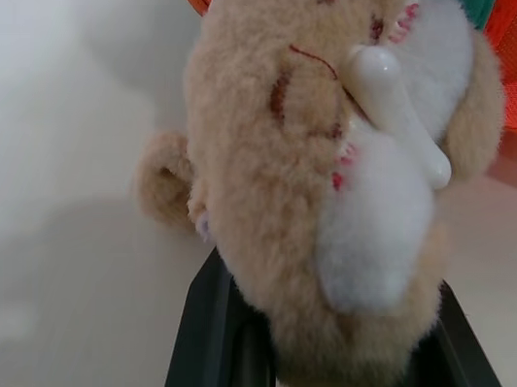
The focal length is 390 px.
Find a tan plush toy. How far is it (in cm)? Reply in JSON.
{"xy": [327, 166], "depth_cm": 5.8}
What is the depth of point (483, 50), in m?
0.072
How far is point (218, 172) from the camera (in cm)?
6.1
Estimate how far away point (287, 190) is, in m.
0.057
